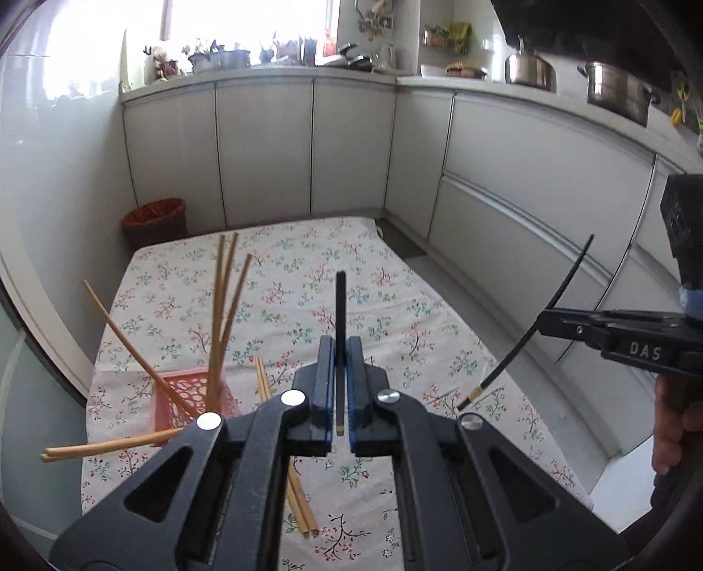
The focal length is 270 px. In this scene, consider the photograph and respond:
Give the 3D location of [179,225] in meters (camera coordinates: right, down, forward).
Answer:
(-0.559, -0.180, 0.812)

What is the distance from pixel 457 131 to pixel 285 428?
101.8 cm

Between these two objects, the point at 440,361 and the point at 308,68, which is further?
the point at 308,68

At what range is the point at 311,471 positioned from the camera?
229mm

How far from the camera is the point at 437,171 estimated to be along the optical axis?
3.135 ft

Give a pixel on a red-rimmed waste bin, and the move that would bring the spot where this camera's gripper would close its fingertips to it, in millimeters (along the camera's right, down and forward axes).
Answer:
[156, 222], offset (-592, -211, 588)

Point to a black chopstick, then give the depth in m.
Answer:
(341, 308), 0.118 m

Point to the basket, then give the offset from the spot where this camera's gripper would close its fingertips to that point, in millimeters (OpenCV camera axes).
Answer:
(193, 395), offset (-146, 85, 93)

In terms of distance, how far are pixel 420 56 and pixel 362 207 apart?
1008 millimetres

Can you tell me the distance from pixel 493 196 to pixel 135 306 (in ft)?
3.220

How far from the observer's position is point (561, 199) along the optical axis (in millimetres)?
513

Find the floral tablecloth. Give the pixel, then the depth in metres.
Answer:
(308, 272), 0.507 metres

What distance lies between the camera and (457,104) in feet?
2.465

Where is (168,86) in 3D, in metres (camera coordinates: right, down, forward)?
(-0.642, -0.715, 0.669)

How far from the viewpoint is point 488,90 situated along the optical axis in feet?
1.942

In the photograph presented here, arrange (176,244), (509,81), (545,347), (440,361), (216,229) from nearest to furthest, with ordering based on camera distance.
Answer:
(440,361)
(176,244)
(545,347)
(509,81)
(216,229)

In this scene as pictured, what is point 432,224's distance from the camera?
1.071 metres

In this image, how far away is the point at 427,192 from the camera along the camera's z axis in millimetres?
1043

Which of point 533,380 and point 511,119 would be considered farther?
point 533,380

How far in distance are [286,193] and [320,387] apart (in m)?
1.164

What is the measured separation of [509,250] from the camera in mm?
728

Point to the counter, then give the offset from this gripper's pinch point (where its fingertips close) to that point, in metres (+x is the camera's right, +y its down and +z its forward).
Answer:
(273, 73), offset (-0.259, -0.827, 0.679)
